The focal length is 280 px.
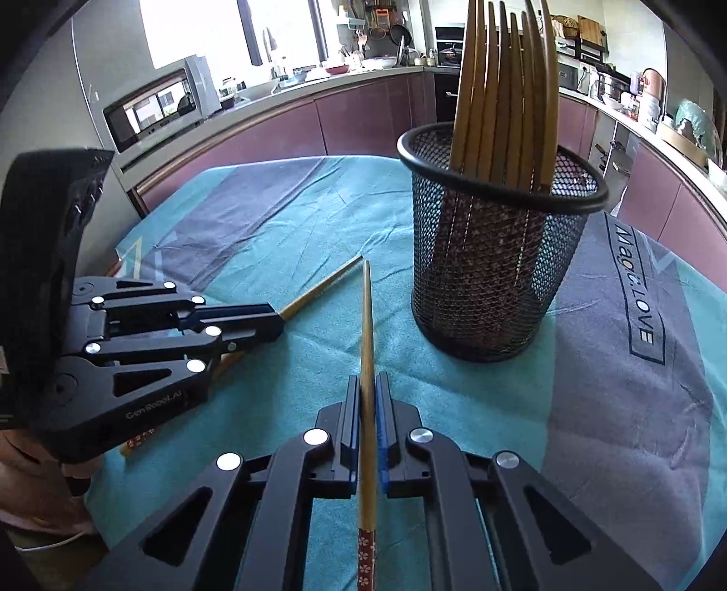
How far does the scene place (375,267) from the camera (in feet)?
0.633

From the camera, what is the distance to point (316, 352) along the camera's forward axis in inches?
6.15

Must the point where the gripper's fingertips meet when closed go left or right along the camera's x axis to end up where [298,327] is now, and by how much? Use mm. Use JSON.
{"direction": "left", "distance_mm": 43}

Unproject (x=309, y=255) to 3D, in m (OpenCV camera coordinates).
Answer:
(-0.044, -0.046, 0.211)

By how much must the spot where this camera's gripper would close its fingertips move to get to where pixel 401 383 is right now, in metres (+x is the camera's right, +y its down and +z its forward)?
(0.017, -0.002, 0.009)

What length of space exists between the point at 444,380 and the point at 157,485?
18.1 centimetres

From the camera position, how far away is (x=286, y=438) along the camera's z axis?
0.126 metres

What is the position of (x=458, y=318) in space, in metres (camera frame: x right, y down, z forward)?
(0.043, 0.002, 0.125)

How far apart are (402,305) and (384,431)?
0.325 ft

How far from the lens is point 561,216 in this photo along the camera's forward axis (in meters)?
0.067

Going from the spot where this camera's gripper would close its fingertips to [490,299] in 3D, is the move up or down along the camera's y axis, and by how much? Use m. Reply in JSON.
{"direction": "up", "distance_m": 0.043}

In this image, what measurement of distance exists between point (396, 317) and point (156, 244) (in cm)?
32.7

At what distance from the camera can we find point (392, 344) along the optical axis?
0.153 meters

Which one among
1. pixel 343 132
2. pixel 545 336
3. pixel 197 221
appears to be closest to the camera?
pixel 545 336

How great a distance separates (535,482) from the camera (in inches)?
2.09

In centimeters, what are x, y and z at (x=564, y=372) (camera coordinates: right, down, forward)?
(11.1, 3.2, 12.5)

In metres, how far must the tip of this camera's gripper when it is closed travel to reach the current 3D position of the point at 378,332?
0.041

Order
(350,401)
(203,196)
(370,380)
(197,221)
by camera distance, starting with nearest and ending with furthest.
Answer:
(350,401), (370,380), (197,221), (203,196)

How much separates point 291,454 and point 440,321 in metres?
0.096

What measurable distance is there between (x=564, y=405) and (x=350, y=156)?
32.9 centimetres

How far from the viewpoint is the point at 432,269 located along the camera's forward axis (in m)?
0.118

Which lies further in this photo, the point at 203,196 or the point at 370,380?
the point at 203,196

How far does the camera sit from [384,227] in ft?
0.724

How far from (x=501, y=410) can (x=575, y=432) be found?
0.149ft

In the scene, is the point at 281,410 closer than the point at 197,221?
Yes

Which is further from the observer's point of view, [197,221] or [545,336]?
[197,221]

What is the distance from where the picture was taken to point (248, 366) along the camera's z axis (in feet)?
0.512
